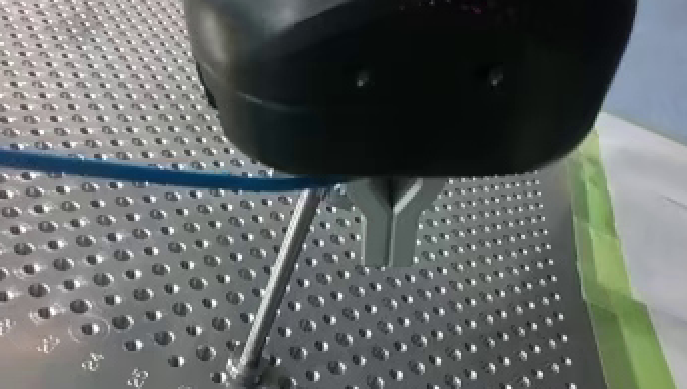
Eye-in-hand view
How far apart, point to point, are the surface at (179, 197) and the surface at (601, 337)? Estimated: 27.8 cm.
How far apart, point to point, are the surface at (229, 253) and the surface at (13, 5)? Estimated: 30.9 cm.
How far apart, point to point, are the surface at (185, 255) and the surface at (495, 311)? Estimated: 18.9 cm.
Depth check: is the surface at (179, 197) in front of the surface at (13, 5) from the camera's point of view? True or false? true
